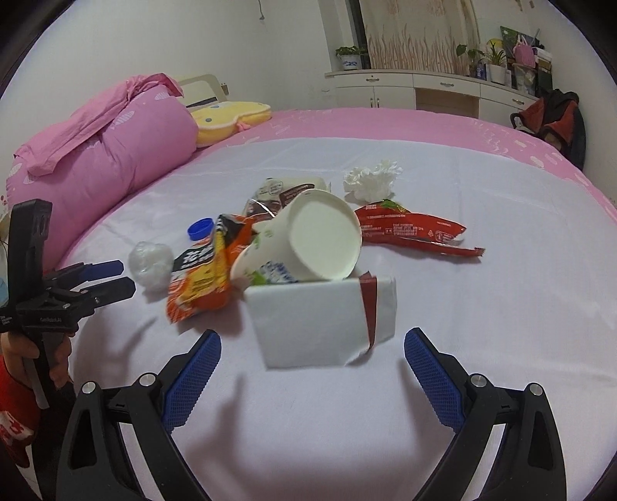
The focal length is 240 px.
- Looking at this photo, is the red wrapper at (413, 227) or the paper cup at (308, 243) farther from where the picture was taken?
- the red wrapper
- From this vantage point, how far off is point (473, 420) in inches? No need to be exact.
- about 2 in
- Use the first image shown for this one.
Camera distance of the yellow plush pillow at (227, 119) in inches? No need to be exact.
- about 35 in
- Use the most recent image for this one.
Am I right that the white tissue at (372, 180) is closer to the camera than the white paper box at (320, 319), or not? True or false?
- false
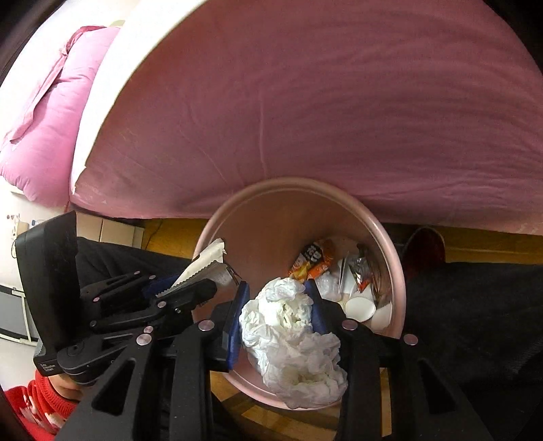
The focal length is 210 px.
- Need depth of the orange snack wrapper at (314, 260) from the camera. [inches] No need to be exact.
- about 12 in
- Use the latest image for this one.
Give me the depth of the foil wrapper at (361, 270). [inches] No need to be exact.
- about 11 in
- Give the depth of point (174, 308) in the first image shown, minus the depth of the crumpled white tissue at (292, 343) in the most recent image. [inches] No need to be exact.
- 4 in
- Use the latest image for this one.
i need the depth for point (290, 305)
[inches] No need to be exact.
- about 3 in
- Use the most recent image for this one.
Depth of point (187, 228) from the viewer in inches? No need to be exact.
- about 31 in
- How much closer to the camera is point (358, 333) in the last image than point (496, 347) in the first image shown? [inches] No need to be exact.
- 2 in
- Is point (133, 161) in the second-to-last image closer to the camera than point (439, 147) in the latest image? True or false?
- false
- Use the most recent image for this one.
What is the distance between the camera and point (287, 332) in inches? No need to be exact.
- about 3 in
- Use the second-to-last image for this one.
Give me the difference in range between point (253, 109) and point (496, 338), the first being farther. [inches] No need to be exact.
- about 35 in
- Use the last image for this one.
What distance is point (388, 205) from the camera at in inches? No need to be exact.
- about 6 in
